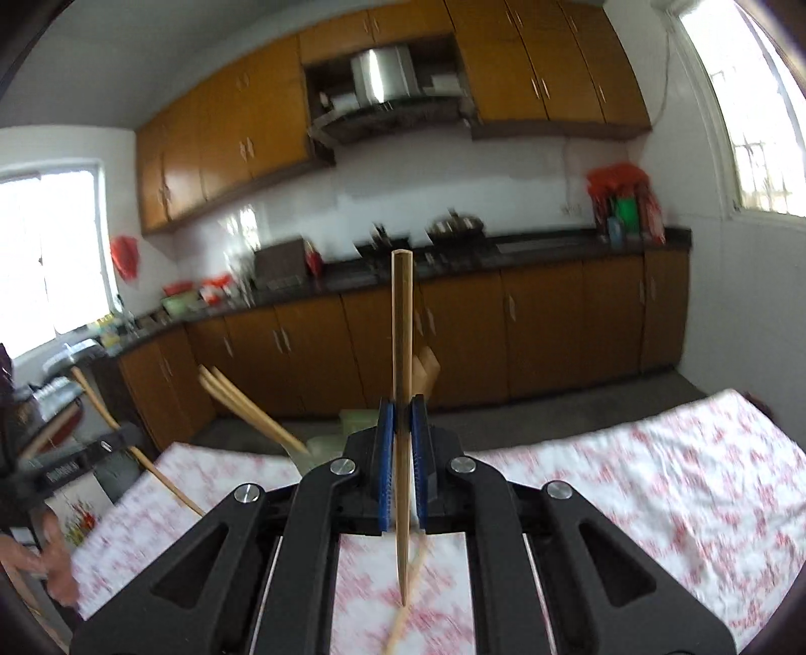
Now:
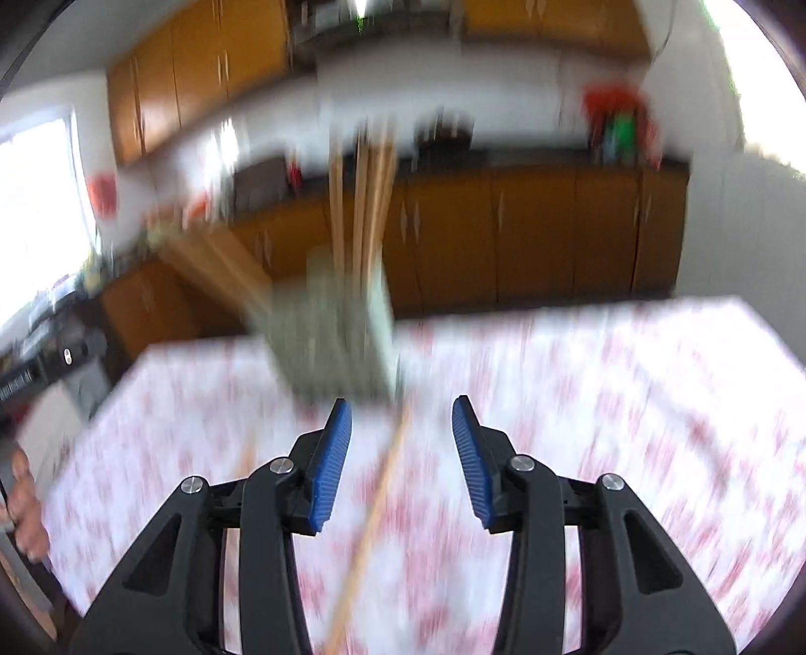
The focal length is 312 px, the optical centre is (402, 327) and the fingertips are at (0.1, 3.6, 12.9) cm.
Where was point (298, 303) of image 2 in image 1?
[333, 445]
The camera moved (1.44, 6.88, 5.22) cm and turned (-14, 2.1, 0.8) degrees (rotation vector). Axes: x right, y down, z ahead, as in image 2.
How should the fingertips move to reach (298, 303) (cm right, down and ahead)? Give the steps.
In image 1: (333, 445)
Lens distortion: too large to triangulate
Depth by eye ≈ 23.8 cm
Right of the camera ≈ -8.3 cm
Down from the camera ≈ -1.9 cm
Offset = (right, down, depth) - fingertips = (-8.3, -1.9, 23.8) - (0.1, 3.6, 12.9) = (-8.4, -5.5, 10.9) cm
Would the fingertips close on that exact spot? no
